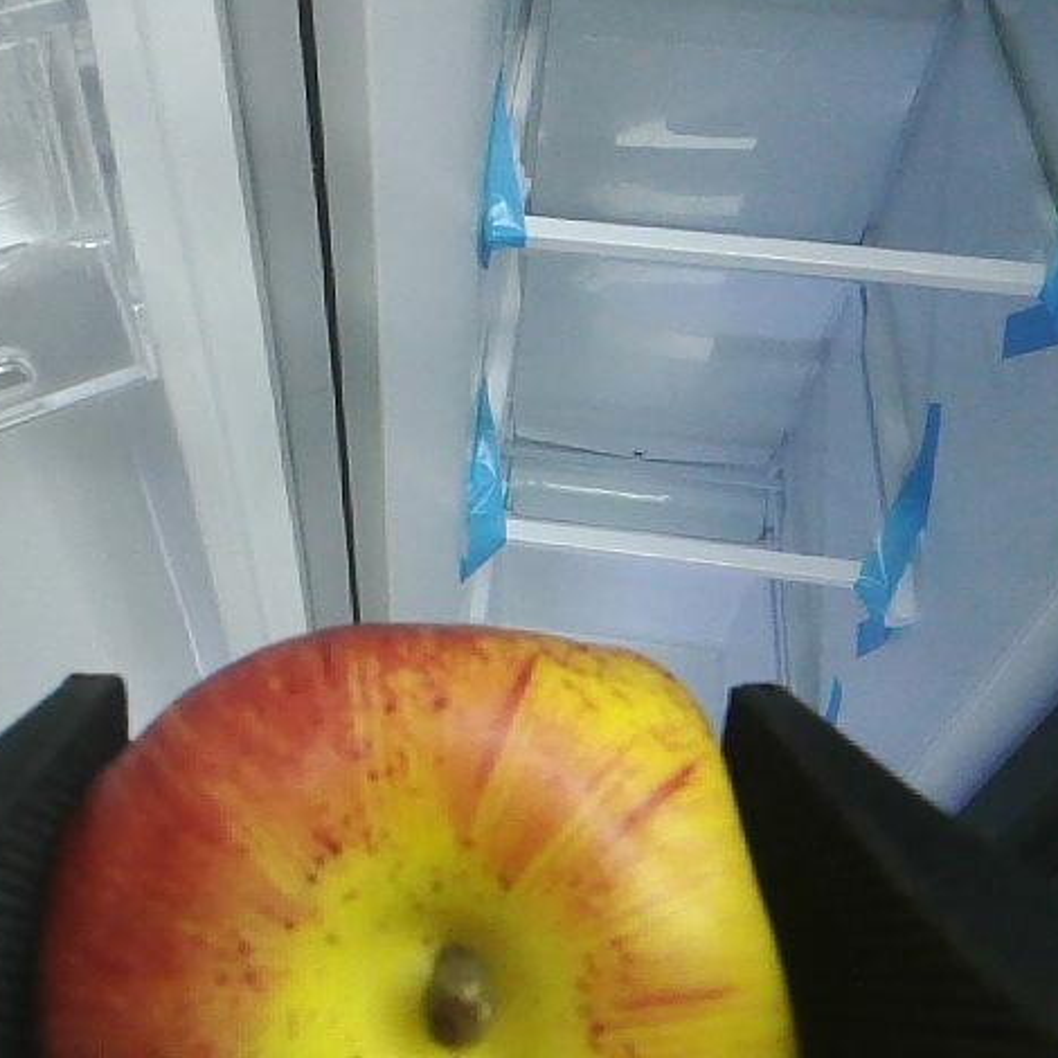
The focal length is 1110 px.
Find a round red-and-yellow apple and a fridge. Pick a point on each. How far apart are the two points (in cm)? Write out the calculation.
Round red-and-yellow apple: pixel (392, 843), depth ≈ 8.9 cm
Fridge: pixel (131, 359), depth ≈ 24.6 cm
Difference across the image ≈ 8.4 cm
Depth difference = 24.6 − 8.9 = 15.7 cm
Straight-line distance = √(difference across the image² + depth difference²) = √(8.4² + 15.7²) = 17.8 cm
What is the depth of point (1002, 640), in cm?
61.1
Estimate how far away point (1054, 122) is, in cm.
63.0
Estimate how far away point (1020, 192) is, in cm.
64.2
